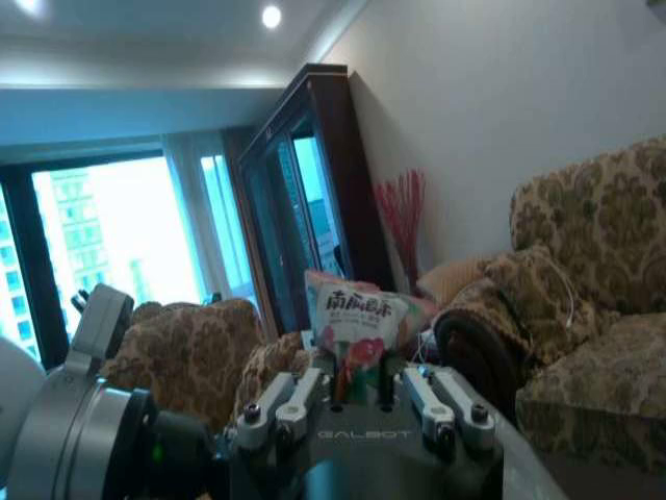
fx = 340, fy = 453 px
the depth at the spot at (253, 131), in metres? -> around 4.19 m
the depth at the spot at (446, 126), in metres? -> around 2.25 m
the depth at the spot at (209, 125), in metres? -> around 3.73 m
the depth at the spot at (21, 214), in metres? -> around 3.01 m
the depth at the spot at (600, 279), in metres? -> around 1.40 m
